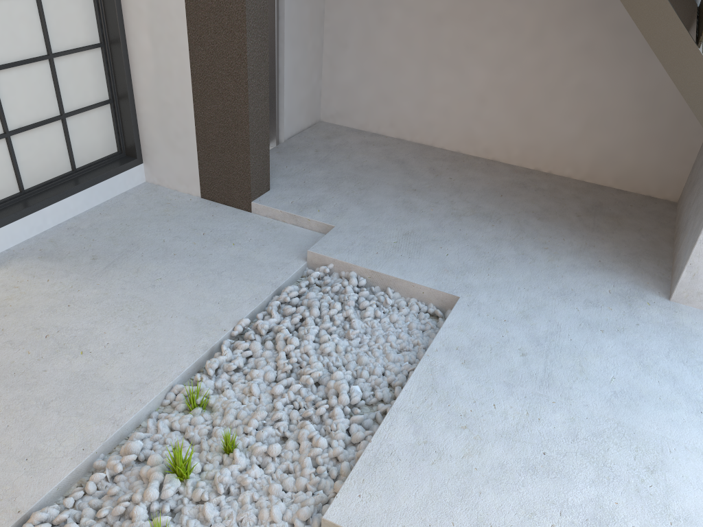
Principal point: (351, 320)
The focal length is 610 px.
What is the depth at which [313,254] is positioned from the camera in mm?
2670

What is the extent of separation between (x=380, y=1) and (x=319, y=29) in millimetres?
419

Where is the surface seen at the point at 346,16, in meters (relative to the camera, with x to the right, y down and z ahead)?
(-0.03, -1.85, 3.67)

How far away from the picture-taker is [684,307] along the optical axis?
98.9 inches

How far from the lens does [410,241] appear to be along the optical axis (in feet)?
9.21

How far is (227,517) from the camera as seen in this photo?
1.64m

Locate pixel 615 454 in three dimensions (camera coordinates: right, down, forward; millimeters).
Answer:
(790, 401, 1813)

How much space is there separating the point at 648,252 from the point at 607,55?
3.64 feet

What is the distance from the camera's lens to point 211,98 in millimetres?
2811

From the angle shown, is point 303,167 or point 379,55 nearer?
point 303,167

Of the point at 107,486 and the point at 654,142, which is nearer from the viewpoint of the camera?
the point at 107,486

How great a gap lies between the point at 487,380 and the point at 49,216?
2087 mm

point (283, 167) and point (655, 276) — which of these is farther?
point (283, 167)

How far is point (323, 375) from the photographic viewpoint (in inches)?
83.4

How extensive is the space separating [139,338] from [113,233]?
828 mm

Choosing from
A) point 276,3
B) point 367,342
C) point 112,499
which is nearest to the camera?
point 112,499

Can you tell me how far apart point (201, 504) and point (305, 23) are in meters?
2.94

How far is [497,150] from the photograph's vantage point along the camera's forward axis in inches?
145

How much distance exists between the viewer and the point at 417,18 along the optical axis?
3.50 meters

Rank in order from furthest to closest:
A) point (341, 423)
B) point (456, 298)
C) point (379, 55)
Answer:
point (379, 55) → point (456, 298) → point (341, 423)

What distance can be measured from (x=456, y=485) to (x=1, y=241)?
2148 millimetres

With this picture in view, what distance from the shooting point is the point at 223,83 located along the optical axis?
274 centimetres

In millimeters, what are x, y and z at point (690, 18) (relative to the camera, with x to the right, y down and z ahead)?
(1644, -1469, 2941)
